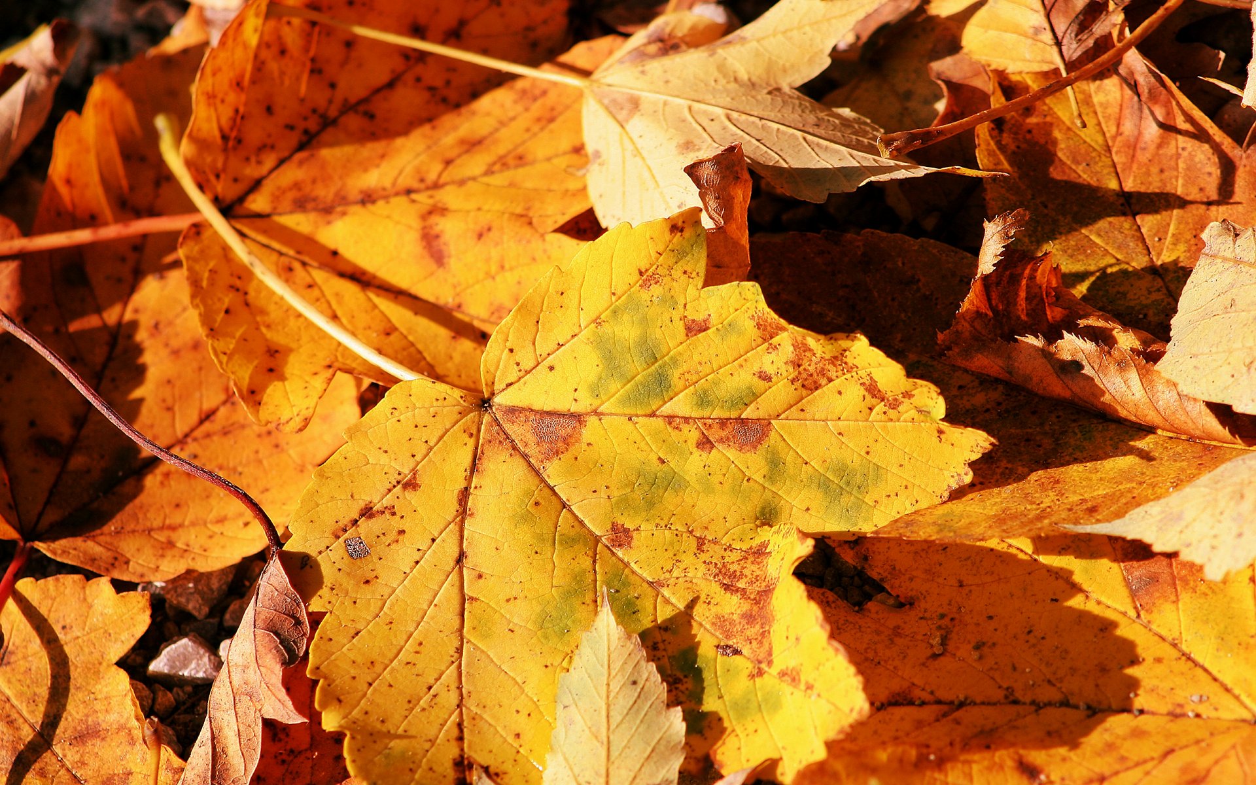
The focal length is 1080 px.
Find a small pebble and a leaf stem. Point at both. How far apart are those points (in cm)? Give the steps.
Small pebble: at (186, 662), depth ≈ 19.5 cm
Leaf stem: at (256, 263), depth ≈ 18.9 cm
Gap in the image plane ≈ 7.3 cm
Depth gap = 19.5 - 18.9 = 0.6 cm
Total distance = sqrt(gap in the image plane^2 + depth gap^2) = sqrt(7.3^2 + 0.6^2) = 7.3 cm
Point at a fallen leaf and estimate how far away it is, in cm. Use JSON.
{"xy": [725, 212], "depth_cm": 16.9}
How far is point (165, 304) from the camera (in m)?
0.21
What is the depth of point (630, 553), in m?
0.17
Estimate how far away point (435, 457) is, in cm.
16.8
